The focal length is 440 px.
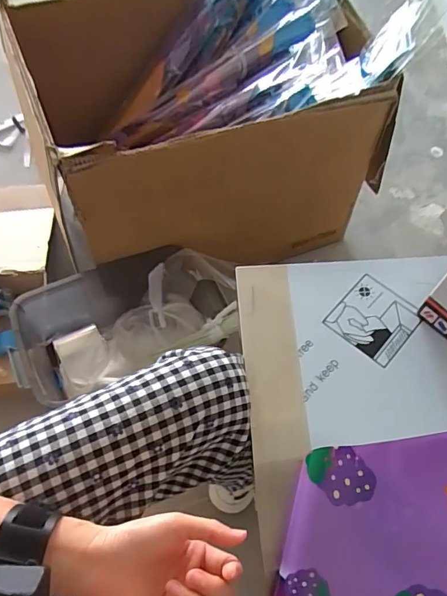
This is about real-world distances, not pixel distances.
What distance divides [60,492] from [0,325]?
2.590ft

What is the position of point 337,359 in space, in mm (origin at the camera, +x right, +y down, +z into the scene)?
(133, 81, 495)

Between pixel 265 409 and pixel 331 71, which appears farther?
pixel 331 71

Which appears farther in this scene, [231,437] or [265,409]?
[265,409]

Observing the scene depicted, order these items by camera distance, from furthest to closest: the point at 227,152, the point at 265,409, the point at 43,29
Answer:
1. the point at 43,29
2. the point at 227,152
3. the point at 265,409

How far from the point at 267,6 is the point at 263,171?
14.23 inches

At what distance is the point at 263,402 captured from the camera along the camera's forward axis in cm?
47.4

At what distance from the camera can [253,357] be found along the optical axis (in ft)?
1.65

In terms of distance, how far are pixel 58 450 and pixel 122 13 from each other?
95.2 centimetres

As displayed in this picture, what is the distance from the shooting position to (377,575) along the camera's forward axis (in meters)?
0.36

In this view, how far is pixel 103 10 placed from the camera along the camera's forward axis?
3.342 feet

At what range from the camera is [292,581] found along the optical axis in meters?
0.34

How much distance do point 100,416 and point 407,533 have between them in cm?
32.1

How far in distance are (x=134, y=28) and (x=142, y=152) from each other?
444mm

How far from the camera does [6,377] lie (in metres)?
0.98

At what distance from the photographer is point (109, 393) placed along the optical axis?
15.54 inches

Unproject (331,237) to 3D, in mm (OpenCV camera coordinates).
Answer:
(268, -119, 1124)

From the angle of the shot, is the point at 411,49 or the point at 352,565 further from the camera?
the point at 411,49

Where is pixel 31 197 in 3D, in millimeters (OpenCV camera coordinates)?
(-492, -223, 1244)

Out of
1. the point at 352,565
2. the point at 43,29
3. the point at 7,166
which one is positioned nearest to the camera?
the point at 352,565

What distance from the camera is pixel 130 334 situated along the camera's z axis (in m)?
0.98

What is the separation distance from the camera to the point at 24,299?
85.4 cm

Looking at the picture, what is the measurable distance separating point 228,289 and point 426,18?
559 millimetres
